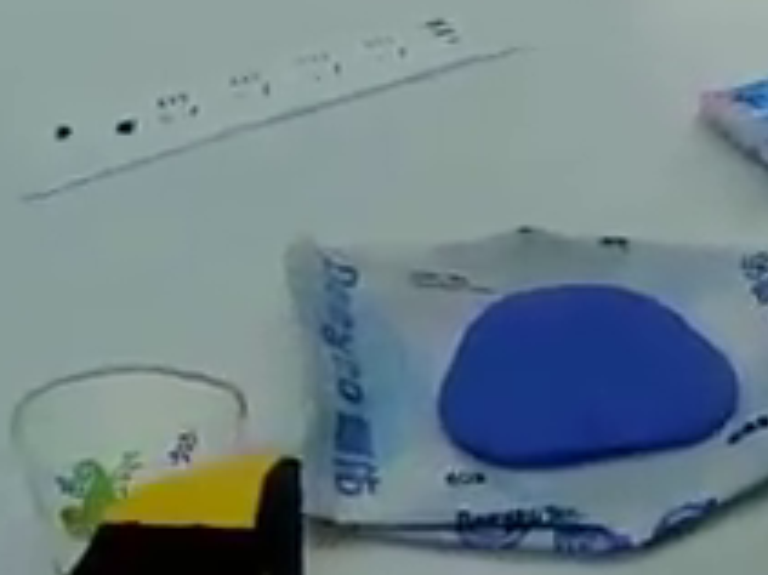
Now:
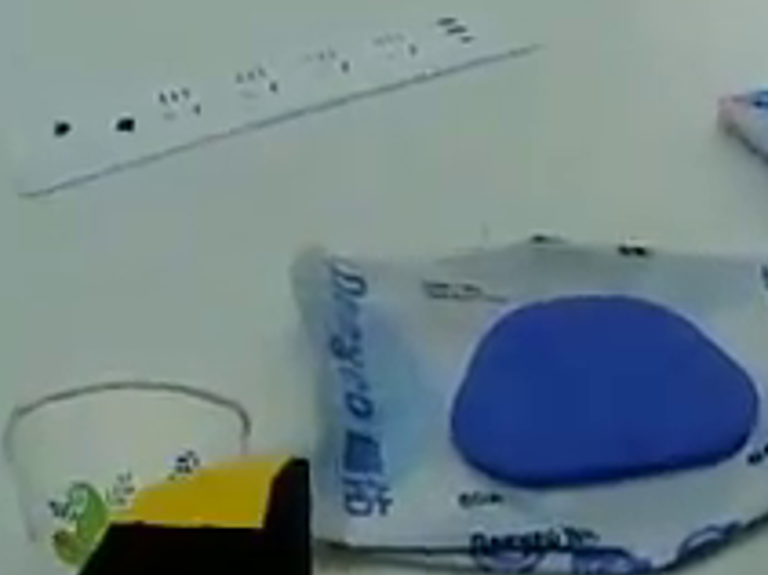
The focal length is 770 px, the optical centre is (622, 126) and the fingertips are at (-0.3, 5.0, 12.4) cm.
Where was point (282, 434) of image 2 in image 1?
[275, 419]
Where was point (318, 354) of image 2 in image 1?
[310, 341]
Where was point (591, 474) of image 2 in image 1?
[573, 455]
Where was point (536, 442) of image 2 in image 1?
[521, 425]
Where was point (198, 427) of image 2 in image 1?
[197, 408]
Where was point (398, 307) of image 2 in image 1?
[388, 296]
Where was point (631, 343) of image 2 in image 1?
[613, 330]
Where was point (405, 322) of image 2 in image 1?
[395, 310]
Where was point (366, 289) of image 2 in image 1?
[358, 279]
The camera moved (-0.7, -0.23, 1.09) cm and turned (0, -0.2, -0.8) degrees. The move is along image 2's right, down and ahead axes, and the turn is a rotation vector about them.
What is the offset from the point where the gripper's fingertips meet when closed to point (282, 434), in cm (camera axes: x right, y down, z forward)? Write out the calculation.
Match in image 1: (275, 419)
Lens distortion: too large to triangulate
Depth ≈ 21.9 cm
Right of the camera ≈ -11.1 cm
Down from the camera ≈ 10.1 cm
From the fingertips = (right, down, depth) - fingertips = (-11.1, 10.1, 21.9) - (-0.3, 5.0, 12.4) = (-10.8, 5.1, 9.5) cm
Is that point where the fingertips would close? no
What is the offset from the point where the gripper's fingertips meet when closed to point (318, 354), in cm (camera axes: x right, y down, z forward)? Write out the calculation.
Match in image 1: (310, 341)
Lens distortion: significant, but it mostly cancels in the depth
Without the rotation = (310, 341) rotated by (0, 0.2, 0.8) degrees = (310, 336)
Disparity in y = 336 - 354 = -18 px
Pixels from centre = 336 - 126 = 210 px
Depth = (focal length × move down - pixels from centre × move ahead) / disparity = (770 × (-0.23) - 210 × 1.09) / (-18) = (-177.1 - 228.9) / (-18) = -406 / (-18) = 22.6 cm
Right of the camera ≈ -9.8 cm
Down from the camera ≈ 7.3 cm
From the fingertips = (right, down, depth) - fingertips = (-9.8, 7.3, 22.6) - (-0.3, 5.0, 12.4) = (-9.5, 2.3, 10.2) cm
Is that point where the fingertips would close? no
